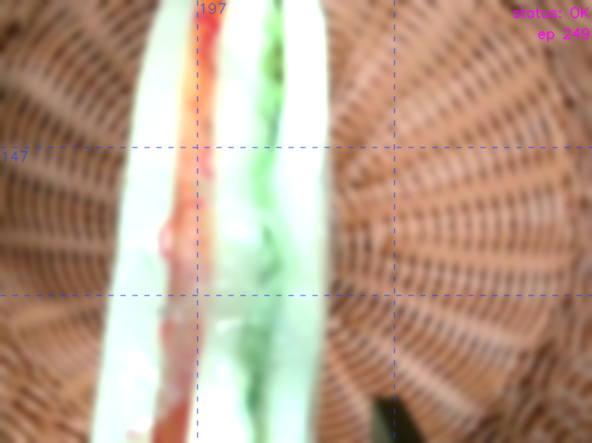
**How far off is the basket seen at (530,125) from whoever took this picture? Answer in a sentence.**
The camera sees the basket seen at (530,125) at a depth of 0.207m.

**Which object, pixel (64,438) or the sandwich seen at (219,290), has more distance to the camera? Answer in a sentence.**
Of pixel (64,438) and the sandwich seen at (219,290), the camera is farther from pixel (64,438).

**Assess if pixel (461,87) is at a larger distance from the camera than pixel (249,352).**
Yes.

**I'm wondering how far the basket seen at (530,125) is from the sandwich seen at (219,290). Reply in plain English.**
Straight-line distance, the sandwich seen at (219,290) to the basket seen at (530,125): 0.123m.

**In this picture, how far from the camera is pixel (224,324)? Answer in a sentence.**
The range from the camera to pixel (224,324) is 0.139m.

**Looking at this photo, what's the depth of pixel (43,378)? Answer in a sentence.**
The distance from the camera to pixel (43,378) is 0.246m.

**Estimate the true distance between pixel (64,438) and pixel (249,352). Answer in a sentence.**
Measured point to point, pixel (64,438) and pixel (249,352) are 0.147m apart.

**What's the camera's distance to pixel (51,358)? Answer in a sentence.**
The camera sees pixel (51,358) at a depth of 0.245m.

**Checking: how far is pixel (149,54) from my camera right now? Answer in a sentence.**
The scene depth at pixel (149,54) is 0.164m.

